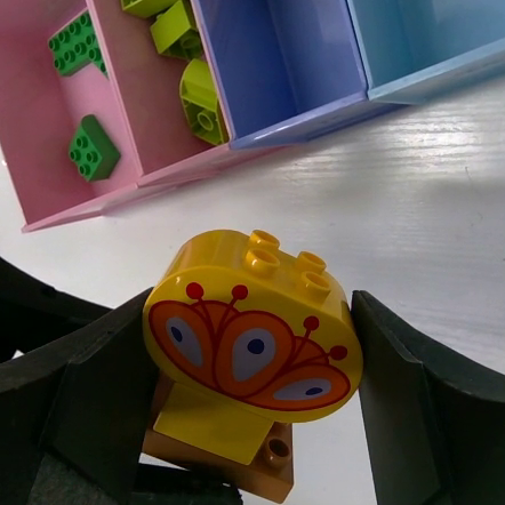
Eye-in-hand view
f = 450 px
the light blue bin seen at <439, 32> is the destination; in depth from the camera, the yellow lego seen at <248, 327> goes farther
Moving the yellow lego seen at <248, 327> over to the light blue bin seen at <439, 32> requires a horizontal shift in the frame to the right.
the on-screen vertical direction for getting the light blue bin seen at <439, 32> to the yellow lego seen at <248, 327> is down
